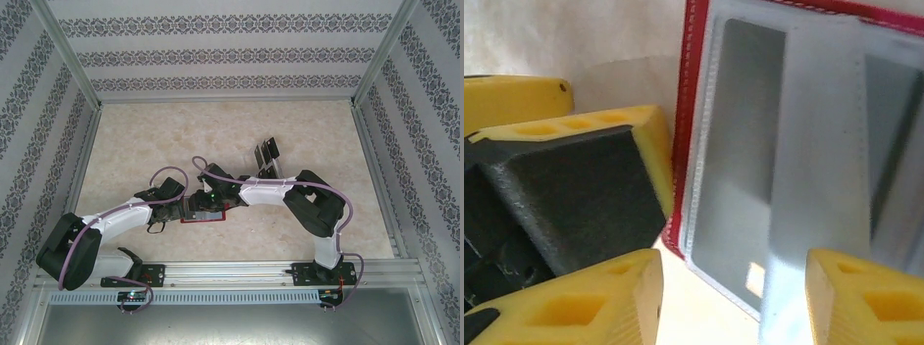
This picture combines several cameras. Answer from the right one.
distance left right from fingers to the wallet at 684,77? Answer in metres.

0.017 left

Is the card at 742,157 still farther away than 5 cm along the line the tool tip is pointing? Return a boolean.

false

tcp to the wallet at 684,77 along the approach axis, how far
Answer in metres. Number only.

0.059

